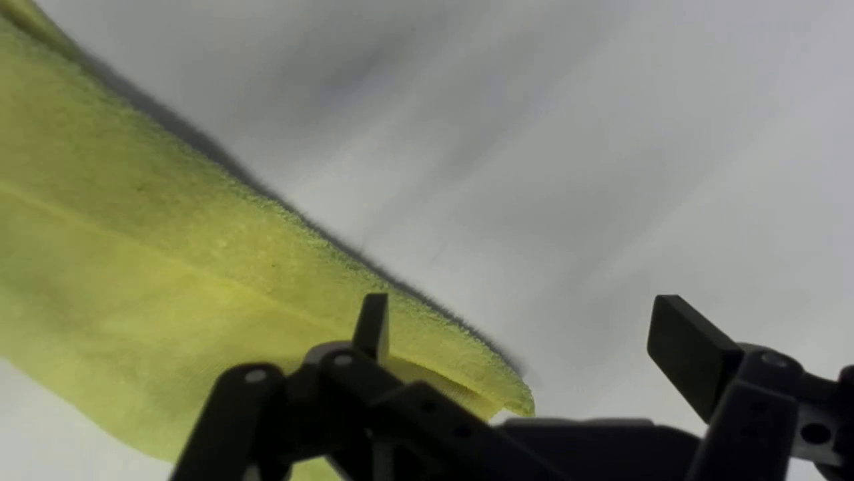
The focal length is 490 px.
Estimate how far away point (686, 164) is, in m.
0.292
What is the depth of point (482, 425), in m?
0.087
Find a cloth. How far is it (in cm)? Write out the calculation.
Pixel: (201, 266)
Endpoints: (102, 429), (273, 198)
Span in the image = √((273 - 102)² + (429 - 198)²) = 287 px
Actual span ≈ 15.3 cm
Distance = focal length · actual span / span in the image = 490 · 15.3 / 287 = 26.1 cm
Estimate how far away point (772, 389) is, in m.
0.103
